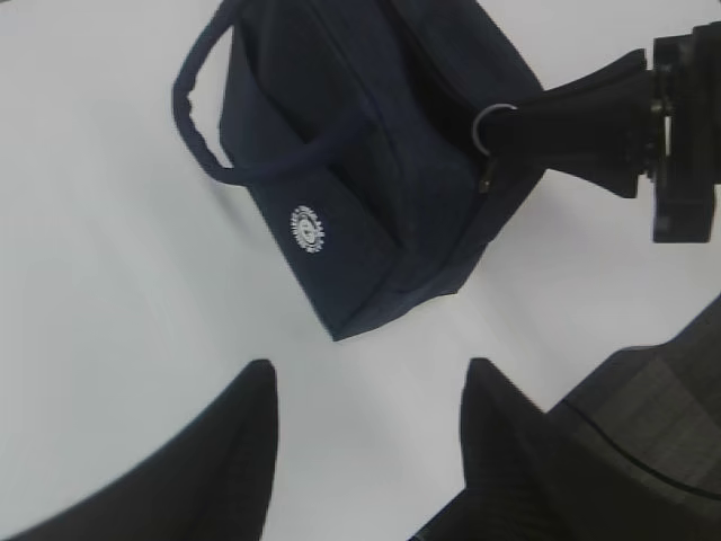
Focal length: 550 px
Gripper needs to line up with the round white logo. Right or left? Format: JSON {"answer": "left"}
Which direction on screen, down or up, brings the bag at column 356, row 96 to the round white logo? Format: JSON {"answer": "down"}
